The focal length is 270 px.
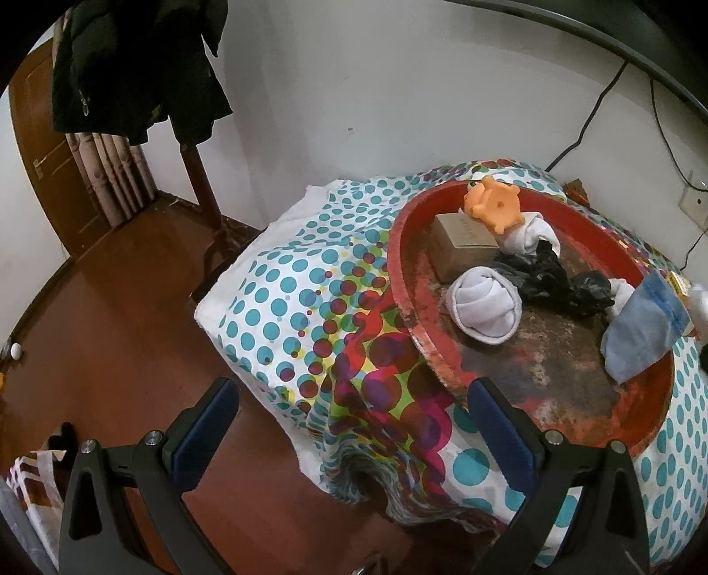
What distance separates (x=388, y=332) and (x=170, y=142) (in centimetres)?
178.7

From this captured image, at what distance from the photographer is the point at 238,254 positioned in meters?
0.51

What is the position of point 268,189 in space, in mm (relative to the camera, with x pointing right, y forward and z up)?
(-313, 918, 411)

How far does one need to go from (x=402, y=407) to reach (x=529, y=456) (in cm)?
11.2

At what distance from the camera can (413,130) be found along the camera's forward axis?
48.7cm

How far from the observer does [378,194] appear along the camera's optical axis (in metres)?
0.57

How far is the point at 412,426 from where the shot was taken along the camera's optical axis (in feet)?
0.52

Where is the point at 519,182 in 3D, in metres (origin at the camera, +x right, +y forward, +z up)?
(0.250, 0.326, 0.176)

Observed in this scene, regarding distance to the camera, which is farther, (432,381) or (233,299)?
(233,299)

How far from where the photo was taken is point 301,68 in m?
0.49

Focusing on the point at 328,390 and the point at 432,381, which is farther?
the point at 328,390

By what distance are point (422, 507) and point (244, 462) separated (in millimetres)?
676

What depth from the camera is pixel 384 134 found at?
20.94 inches

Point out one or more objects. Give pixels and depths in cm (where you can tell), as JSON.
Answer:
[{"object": "hanging dotted tablecloth", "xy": [283, 301], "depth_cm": 37.1}, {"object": "black crumpled bag", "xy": [552, 283], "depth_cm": 17.9}, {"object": "tan box", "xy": [460, 243], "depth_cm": 19.6}, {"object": "blue cloth", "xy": [641, 332]}, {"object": "orange toy", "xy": [494, 207], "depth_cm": 20.6}, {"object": "tray", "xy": [400, 247], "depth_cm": 20.2}]

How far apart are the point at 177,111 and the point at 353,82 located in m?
0.43

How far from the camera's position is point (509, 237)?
22.0cm

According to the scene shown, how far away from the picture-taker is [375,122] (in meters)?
0.52

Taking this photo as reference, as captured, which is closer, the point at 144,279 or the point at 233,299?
the point at 233,299
